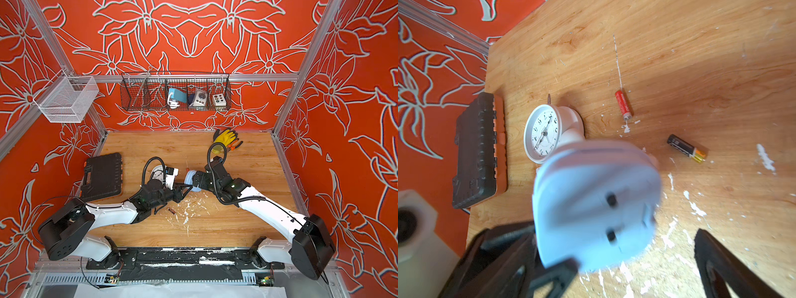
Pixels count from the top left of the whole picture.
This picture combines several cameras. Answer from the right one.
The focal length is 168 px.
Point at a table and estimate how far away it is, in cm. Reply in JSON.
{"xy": [746, 75], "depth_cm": 19.8}
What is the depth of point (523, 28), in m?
0.501
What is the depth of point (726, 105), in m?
0.205
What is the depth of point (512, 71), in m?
0.501
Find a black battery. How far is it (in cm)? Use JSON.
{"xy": [686, 152], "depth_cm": 20.9}
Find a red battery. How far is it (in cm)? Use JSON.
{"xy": [624, 104], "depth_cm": 26.7}
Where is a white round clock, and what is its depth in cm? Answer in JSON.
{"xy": [541, 133], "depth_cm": 31.2}
